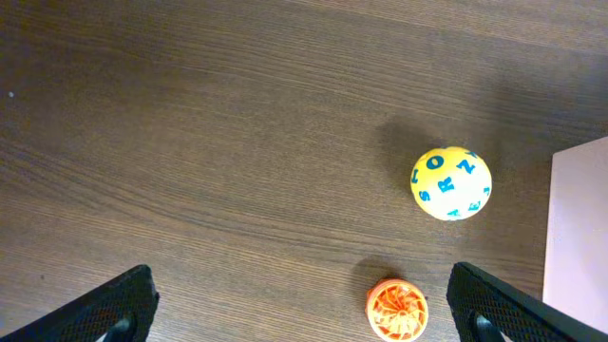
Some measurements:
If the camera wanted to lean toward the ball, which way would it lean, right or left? right
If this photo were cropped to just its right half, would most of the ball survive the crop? yes
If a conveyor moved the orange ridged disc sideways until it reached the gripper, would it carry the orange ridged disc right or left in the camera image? left
